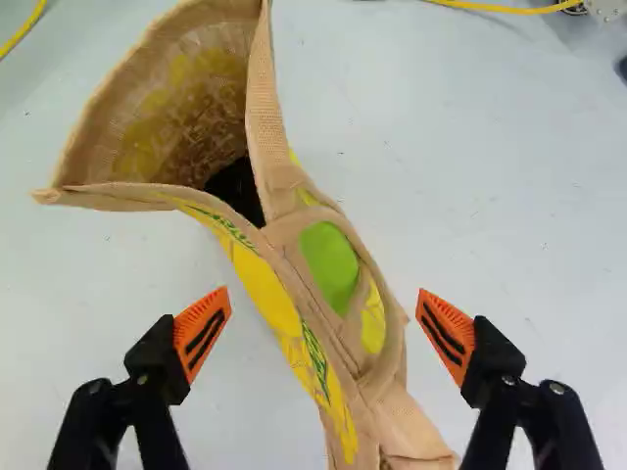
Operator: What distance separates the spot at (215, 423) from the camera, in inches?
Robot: Looks like 18 in.
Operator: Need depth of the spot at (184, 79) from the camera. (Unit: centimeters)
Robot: Its depth is about 18 cm.
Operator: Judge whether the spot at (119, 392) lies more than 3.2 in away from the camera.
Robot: Yes.
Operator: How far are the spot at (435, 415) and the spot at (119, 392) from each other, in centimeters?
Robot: Looks like 55 cm.
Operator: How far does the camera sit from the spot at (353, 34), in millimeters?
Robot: Estimated at 469 mm.
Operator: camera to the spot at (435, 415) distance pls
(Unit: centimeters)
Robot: 46 cm from the camera.
